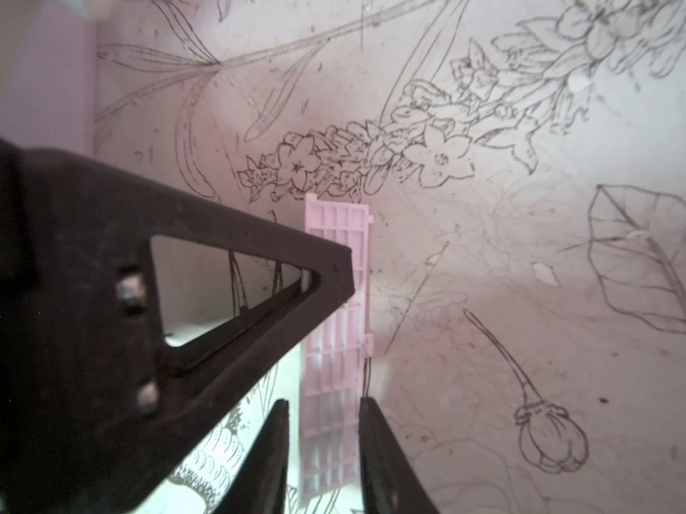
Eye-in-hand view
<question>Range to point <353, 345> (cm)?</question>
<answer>The camera is 10.2 cm from point <353, 345>.</answer>
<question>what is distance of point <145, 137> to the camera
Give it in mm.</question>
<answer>About 124 mm.</answer>
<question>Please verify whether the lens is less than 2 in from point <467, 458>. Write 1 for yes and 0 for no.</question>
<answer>0</answer>
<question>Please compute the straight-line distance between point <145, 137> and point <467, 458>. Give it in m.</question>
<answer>My estimate is 0.177 m.</answer>
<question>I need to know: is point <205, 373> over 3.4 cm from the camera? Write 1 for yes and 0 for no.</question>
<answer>1</answer>
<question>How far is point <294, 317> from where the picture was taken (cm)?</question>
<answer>Close to 8.2 cm.</answer>
